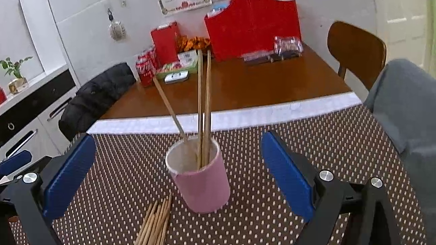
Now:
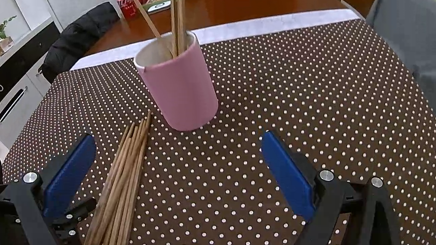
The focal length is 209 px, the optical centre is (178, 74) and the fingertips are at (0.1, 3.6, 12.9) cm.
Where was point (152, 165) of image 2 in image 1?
[173, 239]
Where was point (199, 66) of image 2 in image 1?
[220, 170]
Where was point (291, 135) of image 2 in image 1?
[292, 223]
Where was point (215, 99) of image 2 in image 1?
[228, 188]
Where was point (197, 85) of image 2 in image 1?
[216, 182]
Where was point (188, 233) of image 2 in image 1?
out of view
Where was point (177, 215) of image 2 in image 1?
out of view
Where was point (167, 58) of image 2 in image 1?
[192, 159]
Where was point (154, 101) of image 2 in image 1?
[174, 183]
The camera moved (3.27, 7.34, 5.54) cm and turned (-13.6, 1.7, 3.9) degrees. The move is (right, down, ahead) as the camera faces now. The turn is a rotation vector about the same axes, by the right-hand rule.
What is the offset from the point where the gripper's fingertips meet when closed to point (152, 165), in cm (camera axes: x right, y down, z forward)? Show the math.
In image 1: (173, 239)
Lens distortion: too large to triangulate
Depth by eye ≈ 24.4 cm
Right of the camera ≈ -3.4 cm
Down from the camera ≈ 11.5 cm
Offset = (right, down, depth) − fingertips = (-3.4, 11.5, 24.4) − (0.1, 3.6, 12.9) = (-3.5, 7.9, 11.5) cm
Between the fingers? no
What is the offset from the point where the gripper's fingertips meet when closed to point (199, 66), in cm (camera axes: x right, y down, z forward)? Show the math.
In image 1: (220, 170)
Lens distortion: too large to triangulate
Depth by eye ≈ 23.7 cm
Right of the camera = (x − centre x) × depth / focal length = (199 − 178) × 23.7 / 209 = 2.4 cm
Down from the camera = (y − centre y) × depth / focal length = (66 − 74) × 23.7 / 209 = -0.9 cm
Offset = (right, down, depth) − fingertips = (2.4, -0.9, 23.7) − (0.1, 3.6, 12.9) = (2.3, -4.5, 10.8) cm
Between the fingers? no
